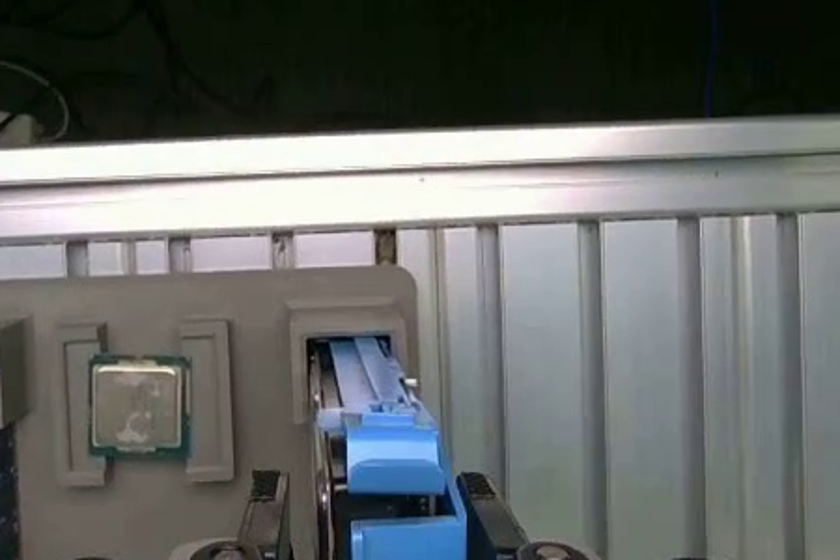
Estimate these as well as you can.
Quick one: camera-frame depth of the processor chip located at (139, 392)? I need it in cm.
26.7 cm
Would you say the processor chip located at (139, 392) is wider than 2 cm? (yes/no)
yes
